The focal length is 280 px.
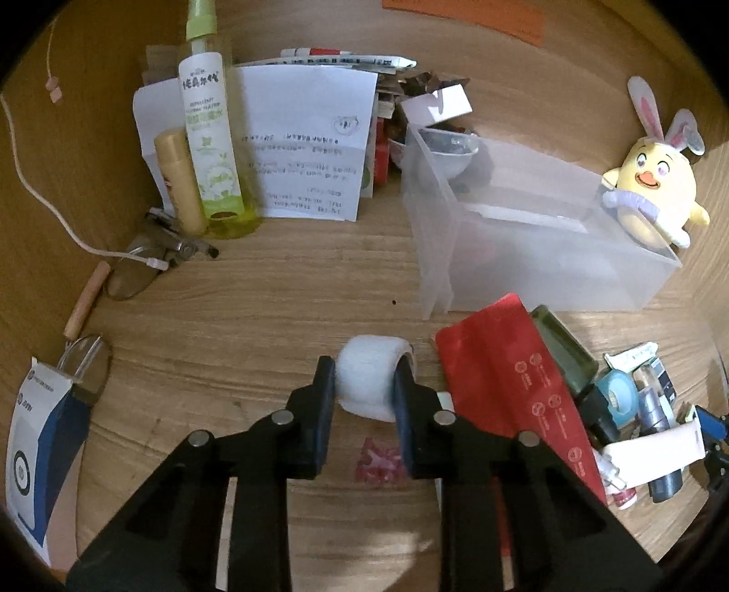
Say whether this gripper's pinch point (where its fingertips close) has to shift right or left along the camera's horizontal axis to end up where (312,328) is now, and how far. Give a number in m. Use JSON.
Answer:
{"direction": "left", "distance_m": 0.031}

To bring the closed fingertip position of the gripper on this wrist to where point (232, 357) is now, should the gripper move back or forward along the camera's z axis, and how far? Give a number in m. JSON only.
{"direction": "forward", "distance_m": 0.020}

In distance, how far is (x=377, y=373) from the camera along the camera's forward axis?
110 millimetres

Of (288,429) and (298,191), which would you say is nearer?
(288,429)

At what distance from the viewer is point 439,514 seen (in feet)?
0.322

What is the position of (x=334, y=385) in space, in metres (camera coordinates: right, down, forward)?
(-0.012, 0.037, 0.111)

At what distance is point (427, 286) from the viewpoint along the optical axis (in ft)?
0.551

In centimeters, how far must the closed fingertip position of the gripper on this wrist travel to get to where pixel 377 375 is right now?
2.1

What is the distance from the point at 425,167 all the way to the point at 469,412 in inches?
5.83

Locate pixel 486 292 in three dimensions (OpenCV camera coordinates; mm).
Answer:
(75, -2, 161)

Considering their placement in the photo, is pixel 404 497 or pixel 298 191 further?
pixel 298 191

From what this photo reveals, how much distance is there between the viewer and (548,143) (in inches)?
11.91

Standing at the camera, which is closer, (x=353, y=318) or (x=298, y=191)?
(x=353, y=318)

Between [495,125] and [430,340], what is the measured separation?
32.0cm

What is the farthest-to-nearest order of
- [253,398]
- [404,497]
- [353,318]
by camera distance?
[353,318], [253,398], [404,497]

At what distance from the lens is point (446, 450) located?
0.224 feet

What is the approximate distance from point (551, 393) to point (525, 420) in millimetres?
17

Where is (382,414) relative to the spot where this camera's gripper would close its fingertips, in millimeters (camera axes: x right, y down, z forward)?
(8, 17, -17)

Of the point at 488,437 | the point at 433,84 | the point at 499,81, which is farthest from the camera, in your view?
the point at 499,81

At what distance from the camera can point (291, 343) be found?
0.160 m

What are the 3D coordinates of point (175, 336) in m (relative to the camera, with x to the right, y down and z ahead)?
(-0.127, 0.027, 0.156)

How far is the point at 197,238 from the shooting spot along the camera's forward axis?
0.216m

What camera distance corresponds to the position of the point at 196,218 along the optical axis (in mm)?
207

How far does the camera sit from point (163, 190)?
218mm

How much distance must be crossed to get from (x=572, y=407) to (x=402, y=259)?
157 millimetres

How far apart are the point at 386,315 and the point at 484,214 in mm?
172

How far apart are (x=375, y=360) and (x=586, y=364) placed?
111 millimetres
